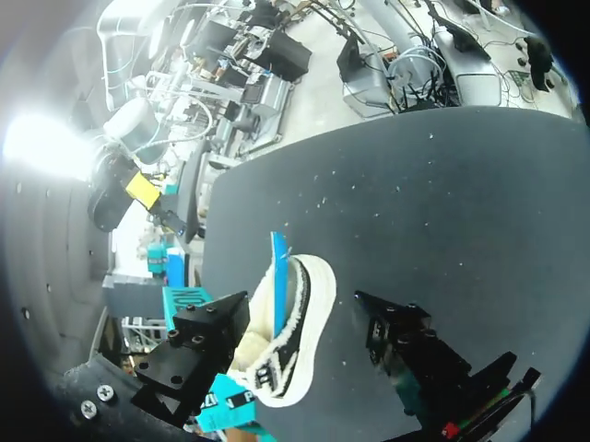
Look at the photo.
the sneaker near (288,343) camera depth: 17 cm
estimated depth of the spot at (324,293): 20 cm
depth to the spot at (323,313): 21 cm
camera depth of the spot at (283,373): 18 cm
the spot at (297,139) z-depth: 152 cm
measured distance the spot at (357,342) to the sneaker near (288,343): 7 cm
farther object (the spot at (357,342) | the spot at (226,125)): the spot at (226,125)
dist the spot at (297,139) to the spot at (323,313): 155 cm
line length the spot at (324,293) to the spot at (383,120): 21 cm
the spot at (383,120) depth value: 18 cm
